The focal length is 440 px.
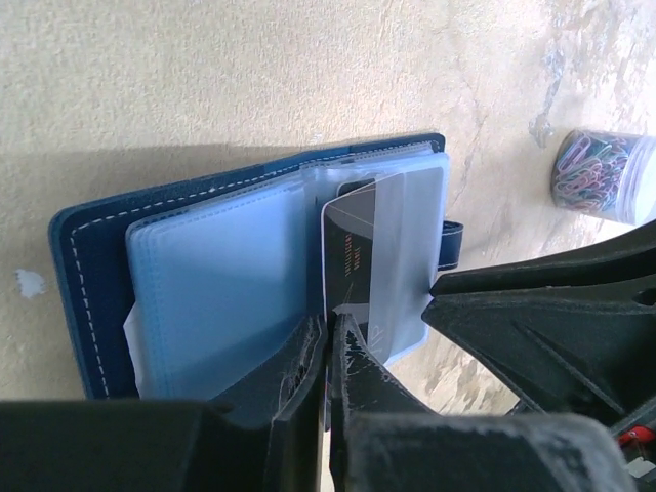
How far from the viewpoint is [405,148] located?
0.581ft

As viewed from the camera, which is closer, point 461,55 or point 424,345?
point 461,55

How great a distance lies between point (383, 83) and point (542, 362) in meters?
0.12

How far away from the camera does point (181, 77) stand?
11.6 cm

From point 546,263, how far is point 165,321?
145 millimetres

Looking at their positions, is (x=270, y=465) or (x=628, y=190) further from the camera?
(x=628, y=190)

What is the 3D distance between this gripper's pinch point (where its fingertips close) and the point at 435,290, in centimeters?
6.1

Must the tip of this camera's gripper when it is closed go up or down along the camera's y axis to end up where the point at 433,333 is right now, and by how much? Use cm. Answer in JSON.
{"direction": "down", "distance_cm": 2.3}

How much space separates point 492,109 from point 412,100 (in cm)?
6.7

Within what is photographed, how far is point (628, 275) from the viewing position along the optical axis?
160 mm

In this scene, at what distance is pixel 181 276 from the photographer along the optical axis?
107mm

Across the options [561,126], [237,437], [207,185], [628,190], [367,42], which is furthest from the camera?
[561,126]

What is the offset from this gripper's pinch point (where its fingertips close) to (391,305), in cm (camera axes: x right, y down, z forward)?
(2.3, -0.3, 2.1)

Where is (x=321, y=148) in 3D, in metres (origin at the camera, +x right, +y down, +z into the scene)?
(-0.002, -0.034, 0.154)

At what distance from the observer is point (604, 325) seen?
150mm

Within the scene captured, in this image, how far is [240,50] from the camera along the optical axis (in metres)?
0.12

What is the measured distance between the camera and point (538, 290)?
0.528 feet

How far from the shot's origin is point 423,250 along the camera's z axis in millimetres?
173

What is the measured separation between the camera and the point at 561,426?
0.03 metres

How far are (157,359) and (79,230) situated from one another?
3.5 cm

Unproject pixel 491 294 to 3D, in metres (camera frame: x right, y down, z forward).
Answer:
(0.064, 0.019, 0.169)

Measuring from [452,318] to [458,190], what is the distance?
7.4 centimetres

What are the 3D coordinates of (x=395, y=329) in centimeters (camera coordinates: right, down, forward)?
(2.7, 3.4, 17.7)

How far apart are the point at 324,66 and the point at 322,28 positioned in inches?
0.44

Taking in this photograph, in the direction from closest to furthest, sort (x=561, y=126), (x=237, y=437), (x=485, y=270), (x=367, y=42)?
(x=237, y=437) < (x=367, y=42) < (x=485, y=270) < (x=561, y=126)

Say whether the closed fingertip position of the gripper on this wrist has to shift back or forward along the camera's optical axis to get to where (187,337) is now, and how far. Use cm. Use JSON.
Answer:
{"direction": "back", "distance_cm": 3.5}

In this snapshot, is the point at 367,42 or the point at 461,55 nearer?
the point at 367,42
